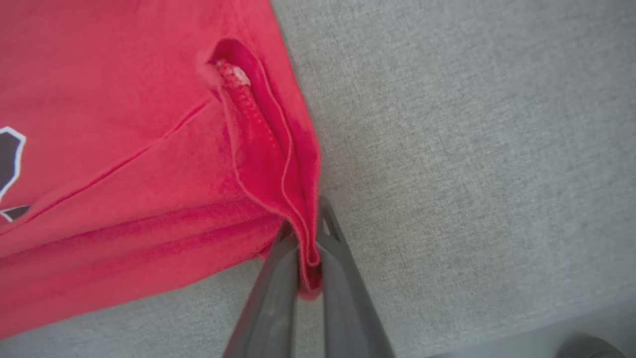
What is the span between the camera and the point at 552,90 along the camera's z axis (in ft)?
0.307

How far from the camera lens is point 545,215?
0.094m

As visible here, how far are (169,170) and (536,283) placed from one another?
0.161m

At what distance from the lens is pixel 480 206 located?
97 mm

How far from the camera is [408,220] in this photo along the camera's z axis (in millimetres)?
100

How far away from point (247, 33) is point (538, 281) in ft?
0.525

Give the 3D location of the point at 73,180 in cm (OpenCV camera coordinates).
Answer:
(-12.1, -0.8, 11.4)

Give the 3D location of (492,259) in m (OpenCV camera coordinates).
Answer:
(0.071, 0.026, 0.097)

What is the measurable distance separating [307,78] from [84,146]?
0.113 metres

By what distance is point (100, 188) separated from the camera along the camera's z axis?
10.9 cm

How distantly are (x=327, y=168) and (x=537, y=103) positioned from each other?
0.089 meters

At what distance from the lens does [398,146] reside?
0.326 ft

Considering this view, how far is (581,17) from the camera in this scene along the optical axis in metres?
0.093

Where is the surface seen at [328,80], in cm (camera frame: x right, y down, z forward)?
(0.4, -4.9, 10.2)

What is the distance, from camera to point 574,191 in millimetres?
93

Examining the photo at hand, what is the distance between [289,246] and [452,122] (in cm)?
8.1

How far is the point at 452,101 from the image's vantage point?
0.097 m
